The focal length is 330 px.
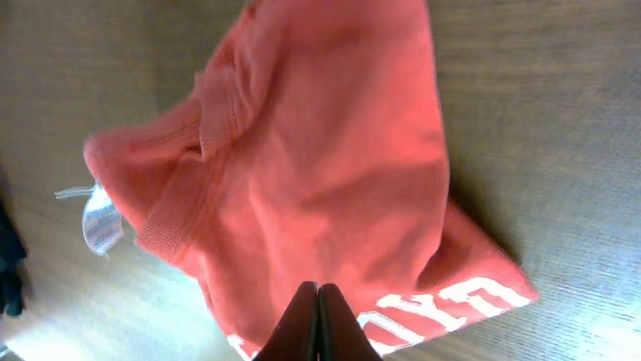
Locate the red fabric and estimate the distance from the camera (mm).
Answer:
(321, 150), 174 mm

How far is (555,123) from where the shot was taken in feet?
0.444

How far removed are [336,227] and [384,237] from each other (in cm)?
2.6

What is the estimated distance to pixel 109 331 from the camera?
0.411 metres

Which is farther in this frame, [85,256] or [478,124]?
[85,256]

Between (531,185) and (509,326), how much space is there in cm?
7.7

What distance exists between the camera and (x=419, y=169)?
0.534ft

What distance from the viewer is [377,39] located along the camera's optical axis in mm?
156

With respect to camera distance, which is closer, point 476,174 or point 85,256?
point 476,174

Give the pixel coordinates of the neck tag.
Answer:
(100, 221)

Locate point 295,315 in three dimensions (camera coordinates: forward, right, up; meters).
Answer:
(0.071, -0.005, -0.030)

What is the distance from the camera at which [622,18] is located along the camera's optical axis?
118 mm

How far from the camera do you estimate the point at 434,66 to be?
0.152 m

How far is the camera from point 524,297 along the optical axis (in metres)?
0.157

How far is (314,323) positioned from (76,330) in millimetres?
560

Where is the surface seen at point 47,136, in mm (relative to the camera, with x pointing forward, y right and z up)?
(353, -296, 47)

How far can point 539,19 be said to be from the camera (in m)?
0.129

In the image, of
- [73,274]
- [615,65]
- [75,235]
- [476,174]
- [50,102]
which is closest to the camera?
[615,65]

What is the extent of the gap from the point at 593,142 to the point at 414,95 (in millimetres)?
75
